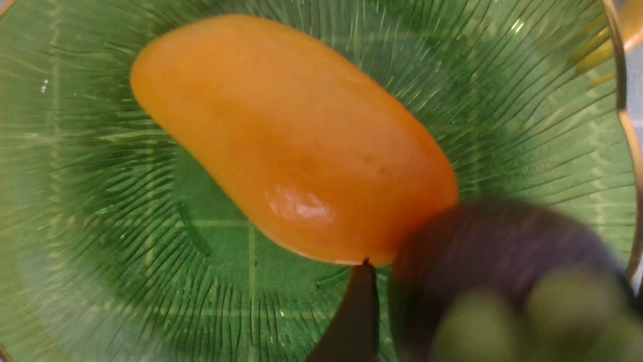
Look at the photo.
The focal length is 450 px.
Relative to the camera, the spot at [63, 17] sits at a depth of 20.3 cm.
The camera sees the spot at [500, 252] at a depth of 11.3 cm.
The depth of the spot at [103, 169] is 22.1 cm.
In terms of distance to the camera, between the spot at [213, 249] and the spot at [219, 120] the larger belongs to the spot at [213, 249].
